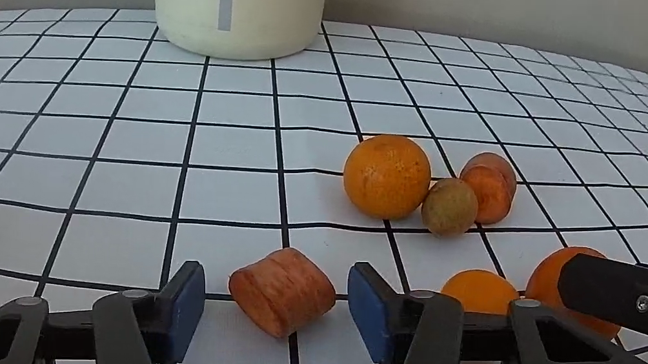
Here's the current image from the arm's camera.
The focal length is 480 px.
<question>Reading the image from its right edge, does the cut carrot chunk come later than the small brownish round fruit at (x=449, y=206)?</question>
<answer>yes</answer>
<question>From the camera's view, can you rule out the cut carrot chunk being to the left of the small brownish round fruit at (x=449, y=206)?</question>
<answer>no</answer>
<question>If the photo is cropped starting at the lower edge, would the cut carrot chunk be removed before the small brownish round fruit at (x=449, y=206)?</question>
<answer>yes</answer>
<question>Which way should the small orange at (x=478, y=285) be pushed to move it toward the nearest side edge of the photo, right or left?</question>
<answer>right</answer>
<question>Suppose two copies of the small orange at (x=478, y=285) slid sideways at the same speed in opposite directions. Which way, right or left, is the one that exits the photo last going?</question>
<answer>left</answer>
